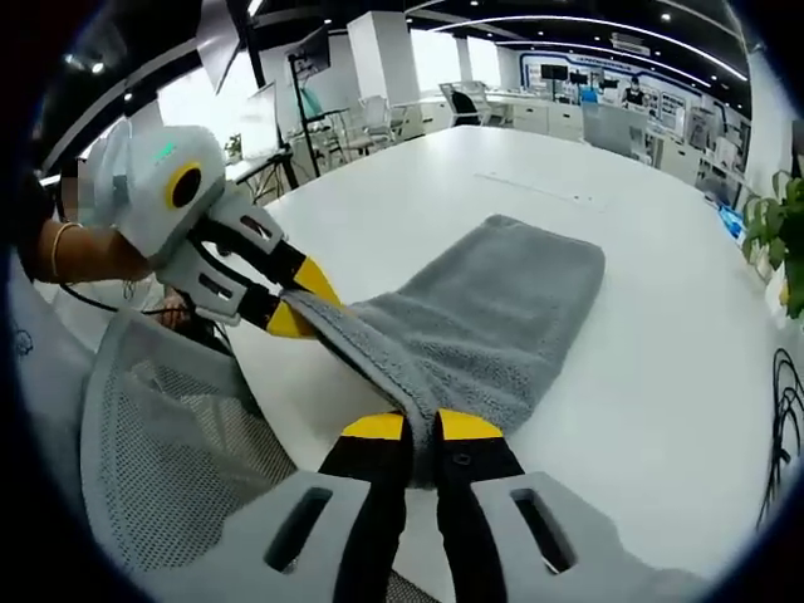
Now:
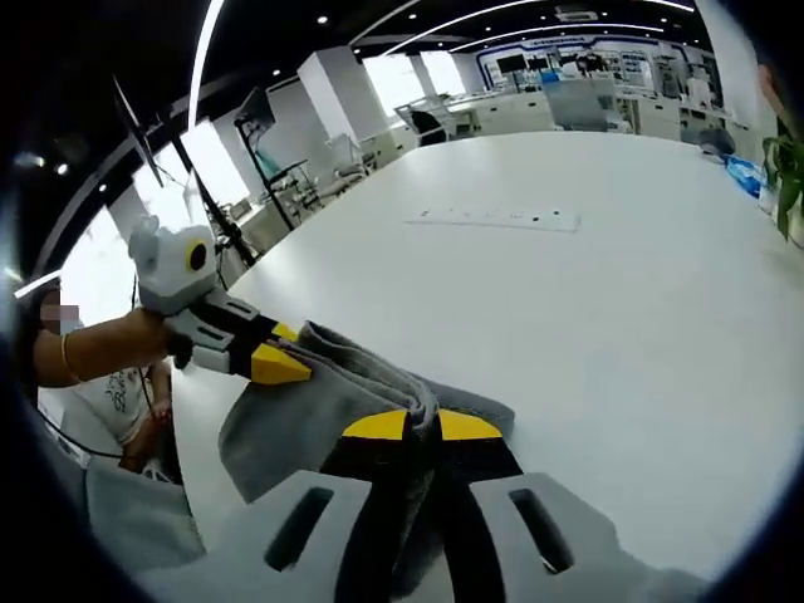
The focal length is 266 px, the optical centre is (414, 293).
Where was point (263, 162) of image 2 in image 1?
[306, 101]
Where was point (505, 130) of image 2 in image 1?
[536, 130]
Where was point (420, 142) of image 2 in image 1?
[454, 121]
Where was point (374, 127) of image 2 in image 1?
[408, 97]
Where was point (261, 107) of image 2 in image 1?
[321, 48]
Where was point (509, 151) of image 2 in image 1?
[552, 150]
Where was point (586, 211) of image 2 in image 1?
[609, 203]
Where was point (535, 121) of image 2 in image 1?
[565, 131]
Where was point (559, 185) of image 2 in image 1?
[592, 183]
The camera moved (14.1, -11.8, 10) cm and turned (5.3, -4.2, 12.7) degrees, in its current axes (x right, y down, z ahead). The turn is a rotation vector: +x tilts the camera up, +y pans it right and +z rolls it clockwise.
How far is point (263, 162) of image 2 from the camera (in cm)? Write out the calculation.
Match in image 1: (306, 101)
Lens distortion: too large to triangulate
Depth by eye ~ 152.0 cm
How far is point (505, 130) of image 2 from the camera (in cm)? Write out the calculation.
Match in image 1: (536, 130)
Lens distortion: too large to triangulate
Depth by eye ~ 214.6 cm
